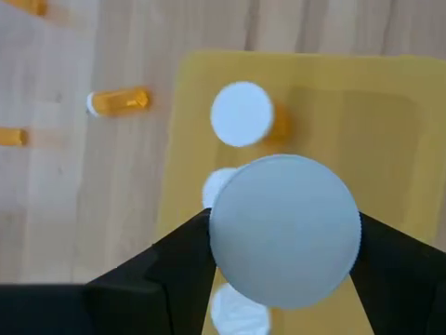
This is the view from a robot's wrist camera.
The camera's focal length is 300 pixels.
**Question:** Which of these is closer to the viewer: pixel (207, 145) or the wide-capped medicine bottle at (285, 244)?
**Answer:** wide-capped medicine bottle at (285, 244)

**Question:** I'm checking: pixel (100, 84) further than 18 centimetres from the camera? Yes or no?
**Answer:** yes

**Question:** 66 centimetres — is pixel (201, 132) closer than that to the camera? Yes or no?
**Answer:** yes

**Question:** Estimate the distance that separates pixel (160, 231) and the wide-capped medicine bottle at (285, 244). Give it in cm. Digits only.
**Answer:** 25.3

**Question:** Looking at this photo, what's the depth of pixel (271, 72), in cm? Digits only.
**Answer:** 26.4

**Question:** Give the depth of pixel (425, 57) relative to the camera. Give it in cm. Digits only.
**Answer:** 21.0

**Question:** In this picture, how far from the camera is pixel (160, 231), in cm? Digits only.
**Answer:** 32.2

